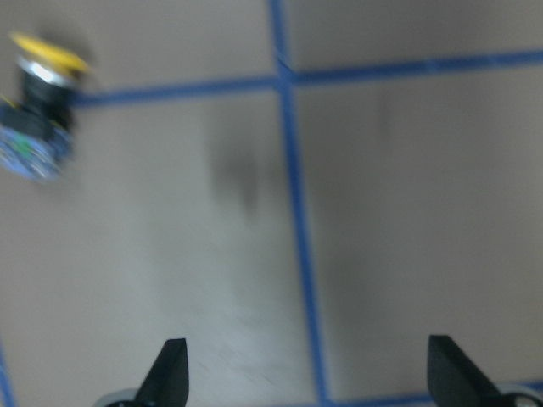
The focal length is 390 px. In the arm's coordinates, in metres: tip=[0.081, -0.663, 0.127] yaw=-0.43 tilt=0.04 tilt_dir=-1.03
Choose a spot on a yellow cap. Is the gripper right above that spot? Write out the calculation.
Yellow cap: at (63, 61)
Going straight down, the gripper lands at: (286, 260)
Gap right in the picture ~ -0.133 m
Gap up in the picture ~ 0.136 m
Picture right, in the arm's axes = (cos(yaw), sin(yaw)) = (cos(-0.43), sin(-0.43)) = (0.909, -0.417)
Picture up, in the arm's axes = (-sin(yaw), cos(yaw)) = (0.417, 0.909)
Move = gap right * picture right + gap up * picture up = -0.133 * (0.909, -0.417) + 0.136 * (0.417, 0.909) = (-0.064, 0.179) m
New position = tip + move = (0.081, -0.663) + (-0.064, 0.179) = (0.017, -0.484) m
Length of the move = sqrt((-0.064)**2 + 0.179**2) = 0.190 m
Lined up (within 0.02 m)? 0.190 >= 0.02, so no
